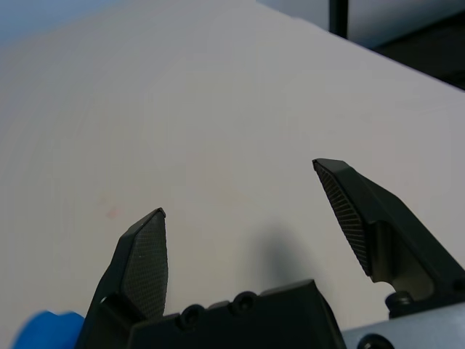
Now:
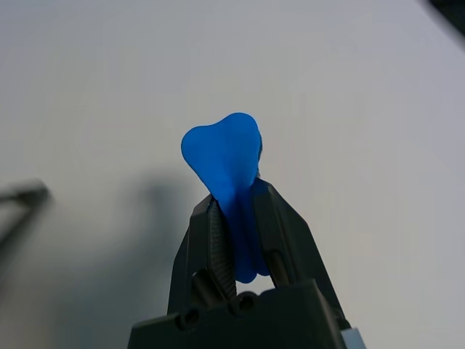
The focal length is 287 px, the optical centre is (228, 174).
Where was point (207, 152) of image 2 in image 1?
out of view
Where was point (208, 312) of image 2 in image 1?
on the gripper
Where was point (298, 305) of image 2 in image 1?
on the gripper
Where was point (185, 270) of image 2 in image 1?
on the gripper
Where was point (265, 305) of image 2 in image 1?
on the gripper
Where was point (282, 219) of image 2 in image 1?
on the gripper
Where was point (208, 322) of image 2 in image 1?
on the gripper
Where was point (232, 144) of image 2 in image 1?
out of view
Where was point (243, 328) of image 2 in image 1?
on the gripper
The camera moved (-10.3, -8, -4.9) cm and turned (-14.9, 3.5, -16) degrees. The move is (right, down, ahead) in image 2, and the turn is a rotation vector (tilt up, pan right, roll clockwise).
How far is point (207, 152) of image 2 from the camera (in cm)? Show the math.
In image 1: out of view, so can't triangulate
Depth by eye ≈ 11.6 cm
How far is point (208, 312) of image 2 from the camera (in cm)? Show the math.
In image 1: it moves with the camera, so can't triangulate
Depth by eye ≈ 6.8 cm
